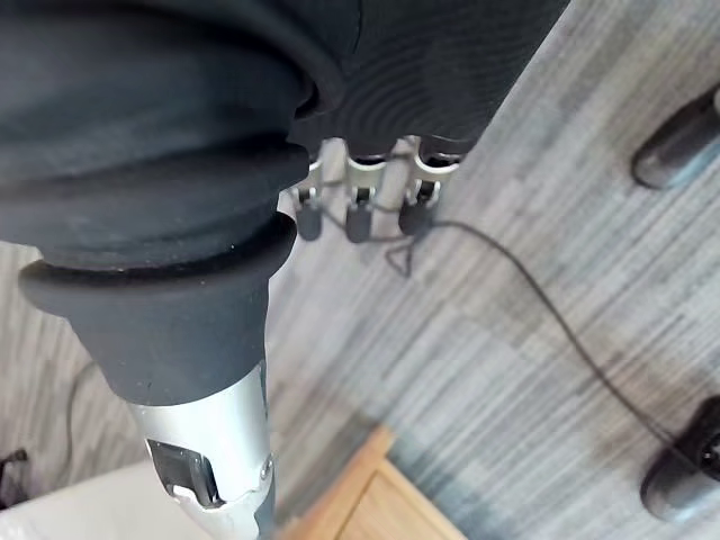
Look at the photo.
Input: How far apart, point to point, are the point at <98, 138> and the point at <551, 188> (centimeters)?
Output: 55.3 cm
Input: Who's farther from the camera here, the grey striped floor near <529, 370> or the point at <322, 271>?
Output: The point at <322, 271>
